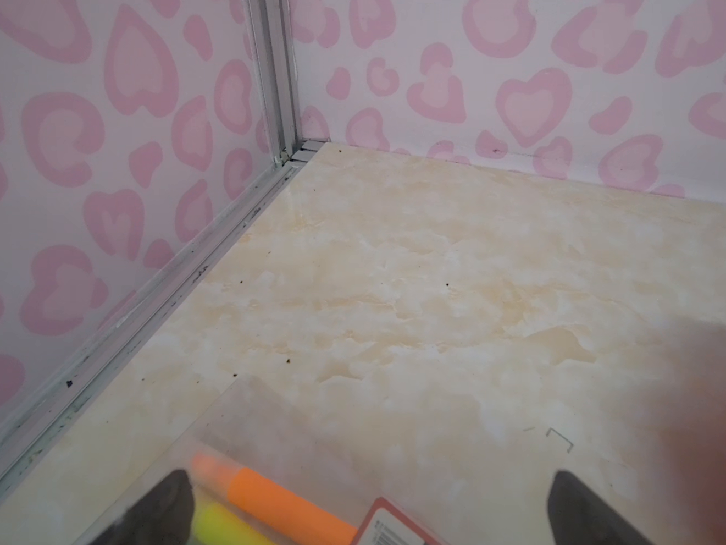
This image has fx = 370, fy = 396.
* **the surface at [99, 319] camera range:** 31.2 centimetres
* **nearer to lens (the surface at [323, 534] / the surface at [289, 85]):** The surface at [323, 534]
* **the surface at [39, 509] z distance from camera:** 17.7 centimetres
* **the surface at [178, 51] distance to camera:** 33.7 centimetres
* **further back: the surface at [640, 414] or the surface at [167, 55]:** The surface at [167, 55]
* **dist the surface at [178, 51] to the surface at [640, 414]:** 43.6 centimetres
